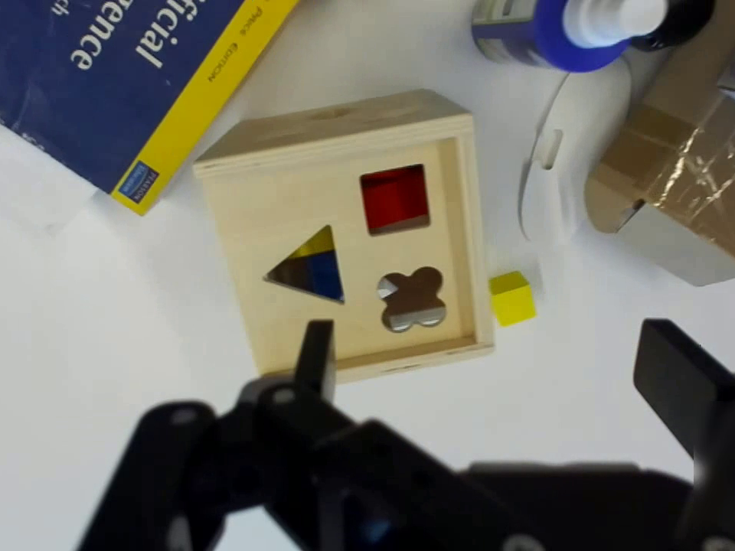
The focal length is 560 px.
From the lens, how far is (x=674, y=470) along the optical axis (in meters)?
0.578

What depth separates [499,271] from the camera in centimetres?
47.7

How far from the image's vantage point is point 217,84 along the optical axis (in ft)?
1.156

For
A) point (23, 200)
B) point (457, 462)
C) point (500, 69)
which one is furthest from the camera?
point (457, 462)

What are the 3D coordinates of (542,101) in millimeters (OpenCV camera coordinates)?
(130, -130, 416)

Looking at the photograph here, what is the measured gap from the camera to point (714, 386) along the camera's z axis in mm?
124

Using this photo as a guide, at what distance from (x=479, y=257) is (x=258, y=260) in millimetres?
127

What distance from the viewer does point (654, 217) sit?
41.0 cm

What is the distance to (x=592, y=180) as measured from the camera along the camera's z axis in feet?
1.417

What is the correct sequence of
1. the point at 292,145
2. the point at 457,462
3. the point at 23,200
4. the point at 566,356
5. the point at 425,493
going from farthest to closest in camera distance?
the point at 457,462, the point at 566,356, the point at 23,200, the point at 292,145, the point at 425,493

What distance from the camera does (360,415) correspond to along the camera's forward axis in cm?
52.1

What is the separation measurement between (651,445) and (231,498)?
56.1 cm

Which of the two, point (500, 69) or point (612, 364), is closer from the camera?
point (500, 69)

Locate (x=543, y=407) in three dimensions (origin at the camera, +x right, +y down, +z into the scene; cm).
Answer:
(16.9, 12.6, 53.2)

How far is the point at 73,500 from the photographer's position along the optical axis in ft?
1.748

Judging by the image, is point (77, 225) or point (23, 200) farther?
point (77, 225)

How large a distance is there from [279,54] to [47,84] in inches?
5.74

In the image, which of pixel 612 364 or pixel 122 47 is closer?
pixel 122 47

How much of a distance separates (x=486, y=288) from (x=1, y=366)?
1.318 feet

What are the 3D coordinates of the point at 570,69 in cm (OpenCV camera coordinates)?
(10.3, -10.5, 28.3)

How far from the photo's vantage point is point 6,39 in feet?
1.093

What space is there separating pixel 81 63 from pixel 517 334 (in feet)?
1.274

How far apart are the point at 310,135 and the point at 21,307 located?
0.982 ft
